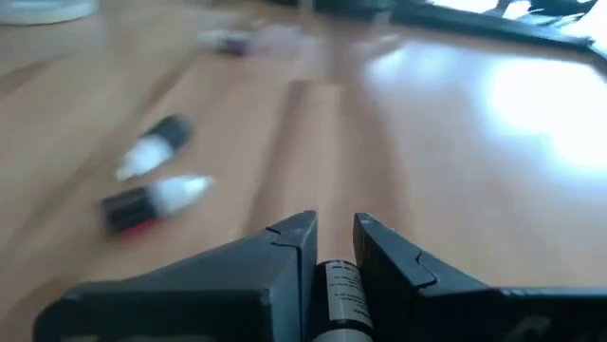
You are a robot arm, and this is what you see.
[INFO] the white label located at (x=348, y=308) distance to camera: 76 millimeters
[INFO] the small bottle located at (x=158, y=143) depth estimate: 179 millimeters
